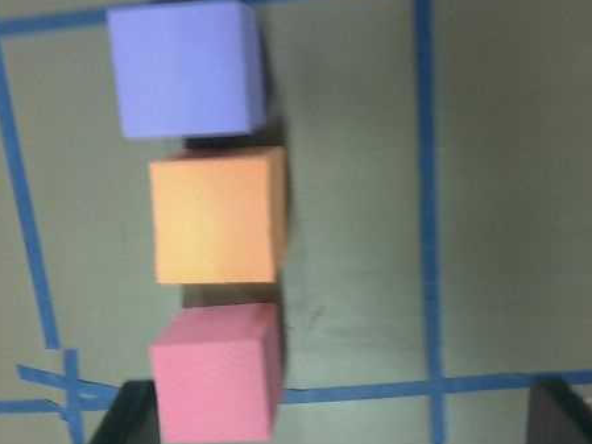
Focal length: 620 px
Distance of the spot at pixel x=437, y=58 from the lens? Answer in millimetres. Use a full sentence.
The estimated depth of the spot at pixel x=437, y=58 from the camera is 343 mm.
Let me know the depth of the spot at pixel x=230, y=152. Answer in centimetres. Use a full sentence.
Looking through the camera, the spot at pixel x=230, y=152 is about 34.7 cm away.
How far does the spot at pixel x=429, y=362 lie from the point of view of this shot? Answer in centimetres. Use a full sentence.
The estimated depth of the spot at pixel x=429, y=362 from the camera is 38.6 cm.
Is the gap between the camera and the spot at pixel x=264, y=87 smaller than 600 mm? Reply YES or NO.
YES
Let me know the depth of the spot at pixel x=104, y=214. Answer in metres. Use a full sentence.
The camera sees the spot at pixel x=104, y=214 at a depth of 0.382 m.
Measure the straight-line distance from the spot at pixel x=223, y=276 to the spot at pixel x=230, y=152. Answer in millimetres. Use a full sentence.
Between the spot at pixel x=223, y=276 and the spot at pixel x=230, y=152, the distance is 72 mm.
